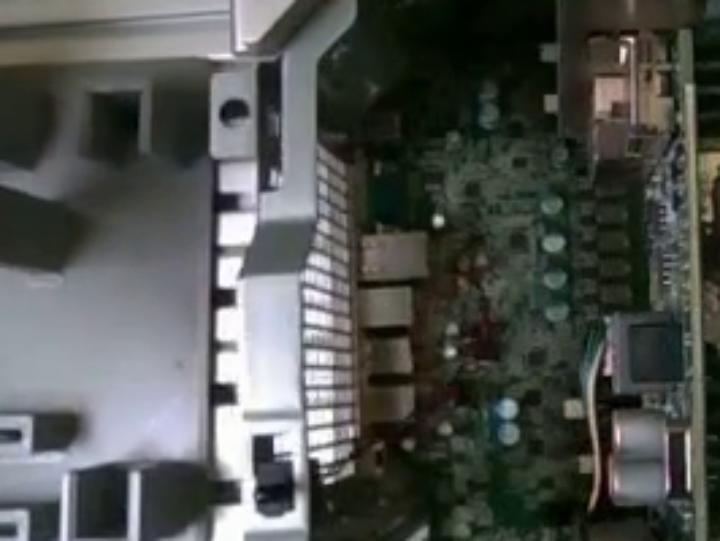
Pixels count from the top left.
> How far from the surface at (x=512, y=480) is the surface at (x=353, y=150) (centimetres)?
13.8
> How far away does the surface at (x=447, y=261) sit from the point where this was shot (centimetres)?
41.8
> Estimate how far the surface at (x=447, y=261) lies from the surface at (x=261, y=507) in the physical scene. Answer in centimetres.
17.2
